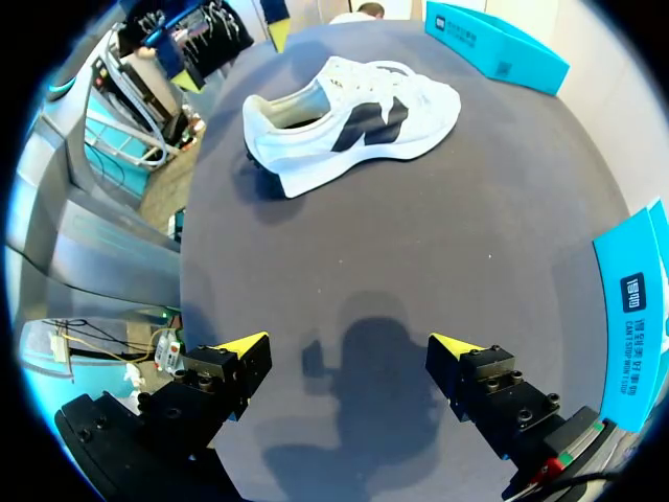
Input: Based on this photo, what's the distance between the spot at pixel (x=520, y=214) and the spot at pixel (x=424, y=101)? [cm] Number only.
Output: 18.9
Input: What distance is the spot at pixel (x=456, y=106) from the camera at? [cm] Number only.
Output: 22.1
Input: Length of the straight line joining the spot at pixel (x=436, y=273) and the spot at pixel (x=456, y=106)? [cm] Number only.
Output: 22.9
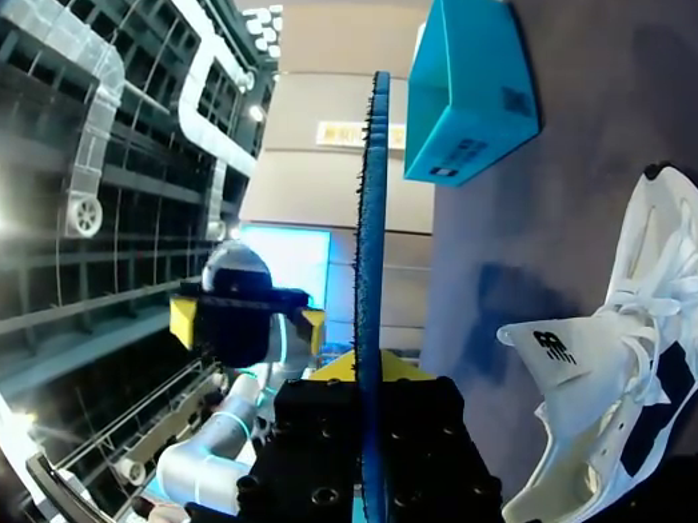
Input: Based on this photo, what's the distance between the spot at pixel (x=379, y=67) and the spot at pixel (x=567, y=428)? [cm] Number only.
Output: 264.0
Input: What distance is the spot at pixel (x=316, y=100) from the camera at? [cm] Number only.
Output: 212.1
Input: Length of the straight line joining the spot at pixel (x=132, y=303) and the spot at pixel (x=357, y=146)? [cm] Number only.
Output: 523.2
